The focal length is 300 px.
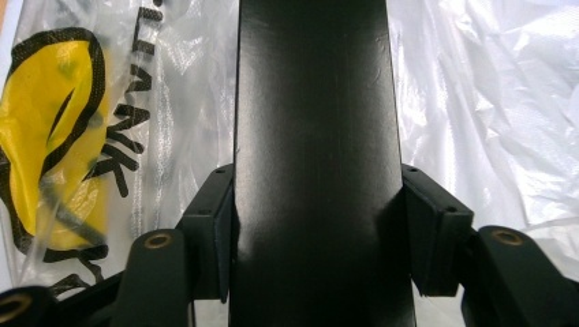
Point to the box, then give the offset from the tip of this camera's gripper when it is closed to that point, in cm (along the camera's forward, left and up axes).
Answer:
(314, 102), offset (-2.7, 0.1, 2.4)

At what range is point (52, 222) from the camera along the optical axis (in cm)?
12.0

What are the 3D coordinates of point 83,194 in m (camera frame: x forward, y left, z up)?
(0.130, 0.090, -0.014)

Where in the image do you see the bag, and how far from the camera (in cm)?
(477, 102), 18.2 cm

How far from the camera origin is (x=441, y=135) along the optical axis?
7.78 inches

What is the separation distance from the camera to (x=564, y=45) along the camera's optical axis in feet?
0.597

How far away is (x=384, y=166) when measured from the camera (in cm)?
8.1

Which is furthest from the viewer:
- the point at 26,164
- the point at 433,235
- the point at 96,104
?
the point at 96,104

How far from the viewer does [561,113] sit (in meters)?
0.168

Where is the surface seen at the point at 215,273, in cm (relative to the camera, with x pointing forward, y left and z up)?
(6.7, 1.7, -2.5)

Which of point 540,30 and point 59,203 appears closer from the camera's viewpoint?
point 59,203

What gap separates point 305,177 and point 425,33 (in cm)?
18.5

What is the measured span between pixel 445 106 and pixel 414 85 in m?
0.025

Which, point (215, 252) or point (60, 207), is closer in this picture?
point (215, 252)

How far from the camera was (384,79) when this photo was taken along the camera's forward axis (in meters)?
0.086

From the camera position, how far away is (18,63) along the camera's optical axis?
125 millimetres

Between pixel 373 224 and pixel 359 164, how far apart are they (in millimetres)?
16

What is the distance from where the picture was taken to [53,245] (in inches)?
4.58

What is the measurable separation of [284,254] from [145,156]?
11.3 centimetres
